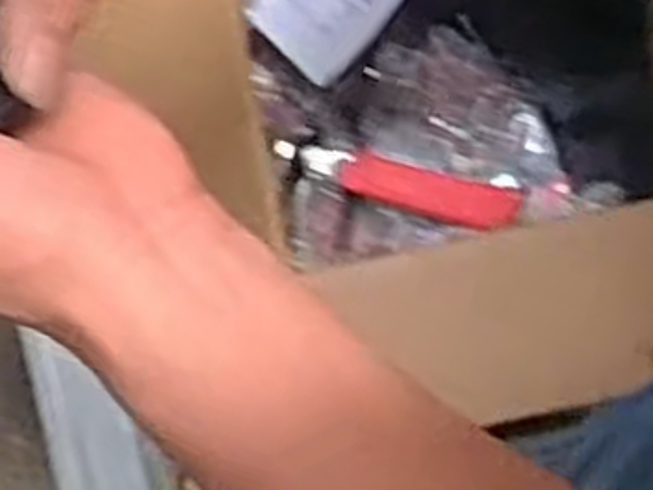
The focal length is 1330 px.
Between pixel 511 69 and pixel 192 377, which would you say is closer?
pixel 192 377

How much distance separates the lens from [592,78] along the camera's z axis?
0.87 m

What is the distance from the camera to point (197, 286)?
349 millimetres

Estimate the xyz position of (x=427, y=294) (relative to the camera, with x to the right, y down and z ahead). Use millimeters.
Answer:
(56, 27, 746)

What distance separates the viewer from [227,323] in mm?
349

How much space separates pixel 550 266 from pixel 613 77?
0.18m

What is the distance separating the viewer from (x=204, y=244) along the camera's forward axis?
355 millimetres

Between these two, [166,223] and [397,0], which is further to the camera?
[397,0]

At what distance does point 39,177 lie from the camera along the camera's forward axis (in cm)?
33.7

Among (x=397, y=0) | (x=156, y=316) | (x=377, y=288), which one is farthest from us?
(x=397, y=0)

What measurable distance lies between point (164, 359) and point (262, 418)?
0.03 m

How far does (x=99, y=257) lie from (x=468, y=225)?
1.779 feet

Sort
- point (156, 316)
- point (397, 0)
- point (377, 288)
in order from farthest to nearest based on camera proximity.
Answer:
point (397, 0) → point (377, 288) → point (156, 316)

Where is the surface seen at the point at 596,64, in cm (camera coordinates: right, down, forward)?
(17.7, -11.8, 87.0)

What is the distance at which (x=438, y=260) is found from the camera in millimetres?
747

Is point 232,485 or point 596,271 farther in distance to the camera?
point 596,271

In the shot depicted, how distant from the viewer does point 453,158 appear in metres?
0.90

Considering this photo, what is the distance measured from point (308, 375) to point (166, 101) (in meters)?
0.75

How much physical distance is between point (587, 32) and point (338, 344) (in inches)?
21.84

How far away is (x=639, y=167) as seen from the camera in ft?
2.85

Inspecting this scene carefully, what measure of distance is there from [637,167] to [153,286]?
23.08 inches

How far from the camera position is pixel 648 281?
0.74 m

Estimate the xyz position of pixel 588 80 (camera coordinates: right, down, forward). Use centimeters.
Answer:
(17.2, -10.8, 87.3)
